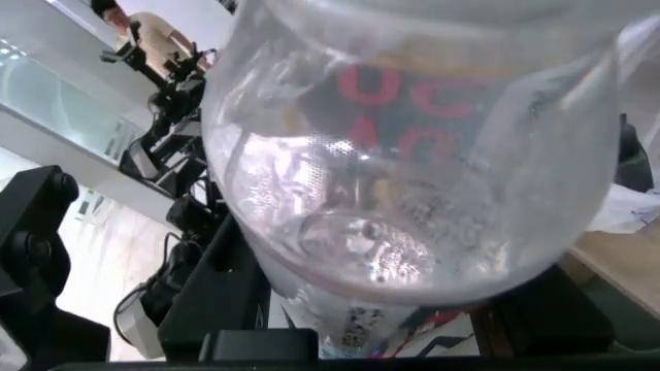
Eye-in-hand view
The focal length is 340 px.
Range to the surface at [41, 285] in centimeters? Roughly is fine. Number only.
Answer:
20
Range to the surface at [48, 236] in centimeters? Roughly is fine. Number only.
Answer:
19
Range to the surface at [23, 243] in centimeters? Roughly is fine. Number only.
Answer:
16
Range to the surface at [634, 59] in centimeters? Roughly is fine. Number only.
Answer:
47
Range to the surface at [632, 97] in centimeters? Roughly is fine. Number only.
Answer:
50
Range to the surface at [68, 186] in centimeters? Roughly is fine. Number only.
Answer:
22
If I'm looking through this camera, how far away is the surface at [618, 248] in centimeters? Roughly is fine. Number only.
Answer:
46
